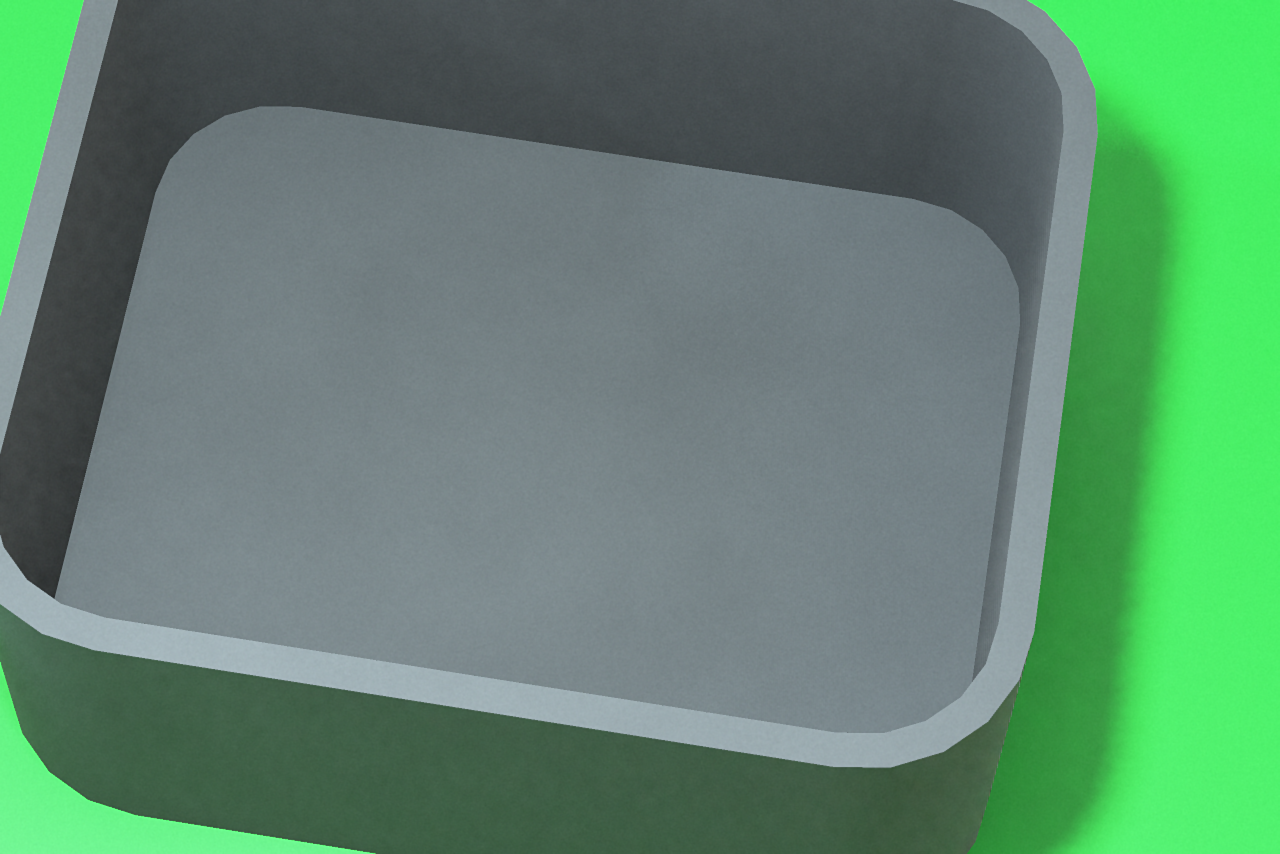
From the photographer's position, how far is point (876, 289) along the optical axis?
2.541ft

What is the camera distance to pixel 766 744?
25.75 inches

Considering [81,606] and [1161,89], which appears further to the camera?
[1161,89]

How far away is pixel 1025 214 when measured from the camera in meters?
0.756

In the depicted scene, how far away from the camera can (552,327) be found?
2.524ft

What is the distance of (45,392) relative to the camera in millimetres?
704

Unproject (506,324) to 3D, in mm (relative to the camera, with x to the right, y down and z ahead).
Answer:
(-26, -20, 769)

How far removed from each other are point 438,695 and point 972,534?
0.448 feet

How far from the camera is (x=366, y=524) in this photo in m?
0.750

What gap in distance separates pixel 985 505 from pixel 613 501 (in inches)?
2.75

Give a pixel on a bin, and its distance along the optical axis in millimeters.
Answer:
(541, 417), 761 millimeters

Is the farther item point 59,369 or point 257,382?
point 257,382

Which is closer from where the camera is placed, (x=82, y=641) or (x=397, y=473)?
(x=82, y=641)

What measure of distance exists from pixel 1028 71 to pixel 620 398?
0.335 feet

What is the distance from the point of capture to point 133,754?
0.699 meters

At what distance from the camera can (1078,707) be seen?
0.740 meters

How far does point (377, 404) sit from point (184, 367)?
0.038m

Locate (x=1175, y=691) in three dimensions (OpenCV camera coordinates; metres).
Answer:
(0.099, 0.049, 0.741)
